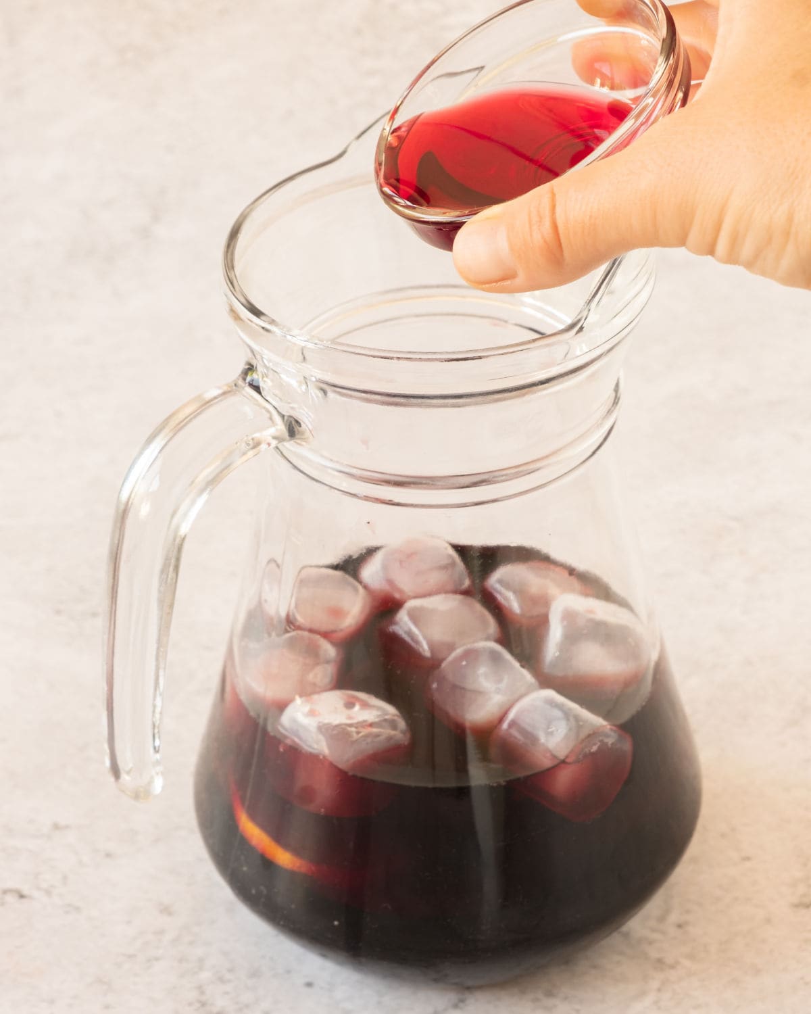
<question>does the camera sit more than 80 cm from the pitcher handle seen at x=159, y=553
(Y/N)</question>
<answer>N</answer>
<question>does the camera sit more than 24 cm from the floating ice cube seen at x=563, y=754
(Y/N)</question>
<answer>Y</answer>
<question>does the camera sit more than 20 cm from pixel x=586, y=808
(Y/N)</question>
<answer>Y</answer>
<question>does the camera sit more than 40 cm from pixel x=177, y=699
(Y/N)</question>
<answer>Y</answer>
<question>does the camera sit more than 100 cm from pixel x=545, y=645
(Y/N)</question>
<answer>N</answer>
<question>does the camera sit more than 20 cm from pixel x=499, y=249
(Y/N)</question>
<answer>Y</answer>
